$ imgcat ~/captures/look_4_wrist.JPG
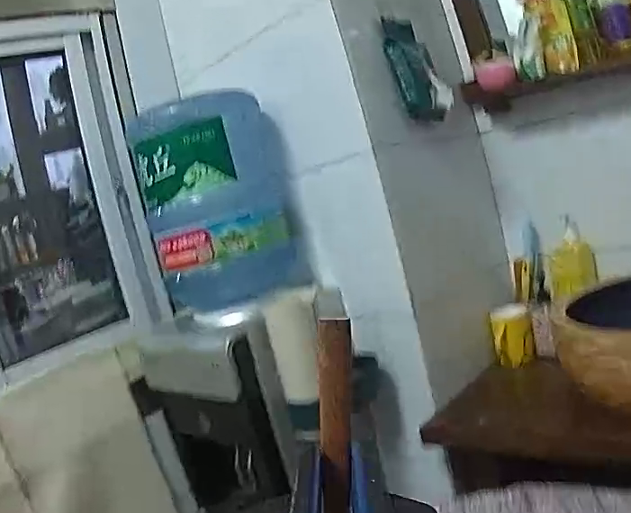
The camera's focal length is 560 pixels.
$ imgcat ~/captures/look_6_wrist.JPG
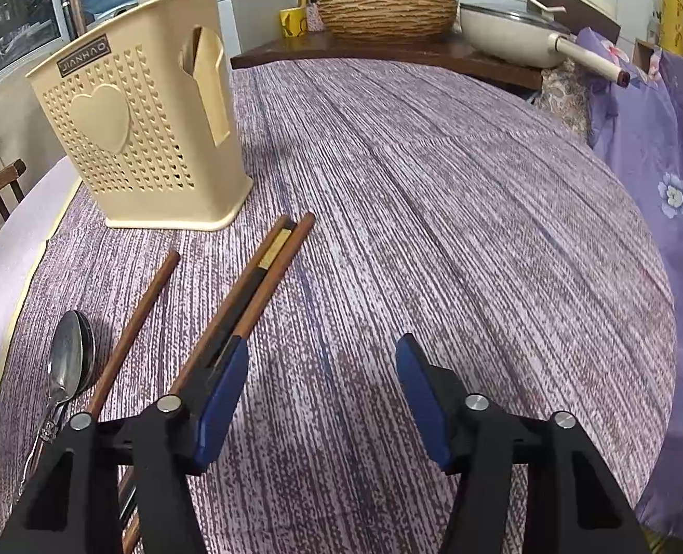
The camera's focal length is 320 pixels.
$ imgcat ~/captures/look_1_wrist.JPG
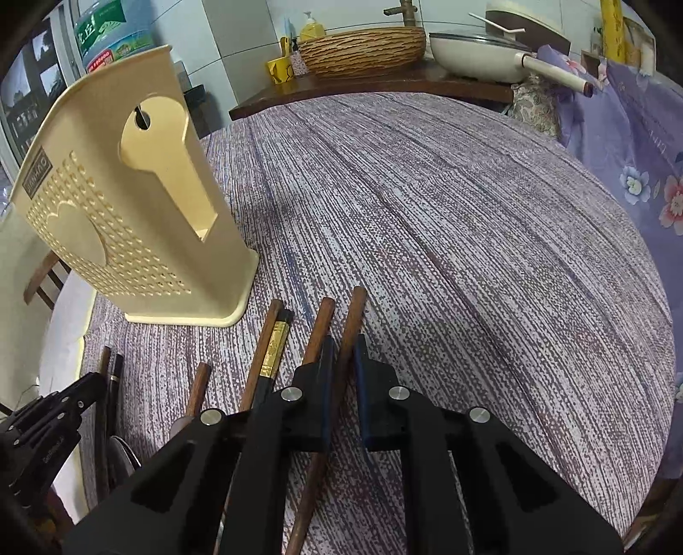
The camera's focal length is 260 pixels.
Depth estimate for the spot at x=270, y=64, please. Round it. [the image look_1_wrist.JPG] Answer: approximately 71 centimetres
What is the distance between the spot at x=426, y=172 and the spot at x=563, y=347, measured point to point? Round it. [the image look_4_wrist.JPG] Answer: approximately 42 centimetres
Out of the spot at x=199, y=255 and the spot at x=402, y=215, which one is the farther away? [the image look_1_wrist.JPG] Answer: the spot at x=402, y=215
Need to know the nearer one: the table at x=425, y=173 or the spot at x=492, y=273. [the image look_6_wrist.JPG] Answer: the spot at x=492, y=273
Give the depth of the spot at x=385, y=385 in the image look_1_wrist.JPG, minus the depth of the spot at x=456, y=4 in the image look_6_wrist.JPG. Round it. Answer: -47 centimetres
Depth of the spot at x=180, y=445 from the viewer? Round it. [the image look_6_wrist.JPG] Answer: approximately 6 centimetres
